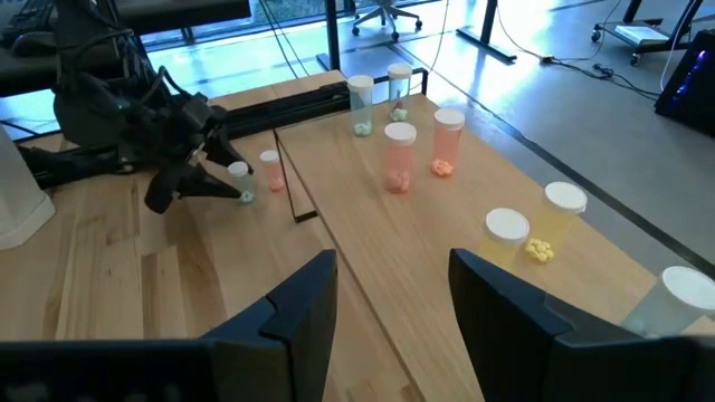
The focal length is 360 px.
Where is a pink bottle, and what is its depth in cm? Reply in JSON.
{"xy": [400, 132], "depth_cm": 30.0}
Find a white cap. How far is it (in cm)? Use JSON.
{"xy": [505, 222], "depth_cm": 22.4}
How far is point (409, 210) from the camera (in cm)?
32.2
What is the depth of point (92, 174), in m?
0.598
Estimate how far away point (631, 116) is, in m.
2.343
